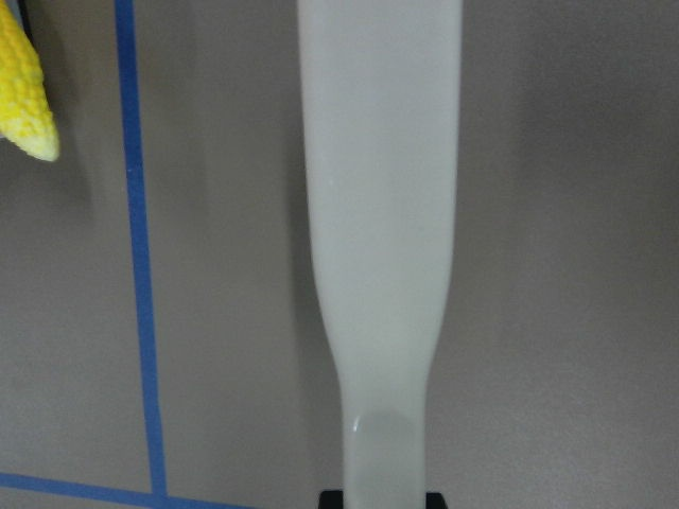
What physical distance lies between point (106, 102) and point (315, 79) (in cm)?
17.7

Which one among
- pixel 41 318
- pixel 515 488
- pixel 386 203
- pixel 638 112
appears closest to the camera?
pixel 386 203

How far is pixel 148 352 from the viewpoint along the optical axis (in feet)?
0.90

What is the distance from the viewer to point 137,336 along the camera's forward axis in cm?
27.3

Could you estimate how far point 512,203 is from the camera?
0.730 ft

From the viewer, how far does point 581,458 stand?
244 millimetres

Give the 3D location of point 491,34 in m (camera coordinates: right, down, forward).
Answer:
(0.064, -0.093, 0.209)

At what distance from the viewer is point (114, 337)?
276mm

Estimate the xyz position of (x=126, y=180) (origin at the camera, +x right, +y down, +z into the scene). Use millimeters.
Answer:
(-111, -37, 253)

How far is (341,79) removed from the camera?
110 mm

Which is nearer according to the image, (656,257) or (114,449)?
(656,257)

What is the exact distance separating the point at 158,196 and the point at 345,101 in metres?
0.17

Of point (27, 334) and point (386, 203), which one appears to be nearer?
point (386, 203)

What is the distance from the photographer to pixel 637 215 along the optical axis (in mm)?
215

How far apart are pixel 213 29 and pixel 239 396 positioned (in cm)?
18.8

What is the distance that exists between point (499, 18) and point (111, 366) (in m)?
0.27

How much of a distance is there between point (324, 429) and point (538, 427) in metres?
0.11

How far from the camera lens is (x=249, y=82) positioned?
0.23m

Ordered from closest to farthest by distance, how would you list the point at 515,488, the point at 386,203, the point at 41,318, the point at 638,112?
the point at 386,203 < the point at 638,112 < the point at 515,488 < the point at 41,318

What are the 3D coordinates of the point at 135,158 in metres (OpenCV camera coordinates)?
(-0.105, -0.048, 0.250)

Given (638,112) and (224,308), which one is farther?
(224,308)

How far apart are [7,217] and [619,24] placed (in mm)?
315

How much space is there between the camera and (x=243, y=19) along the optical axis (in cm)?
22.5
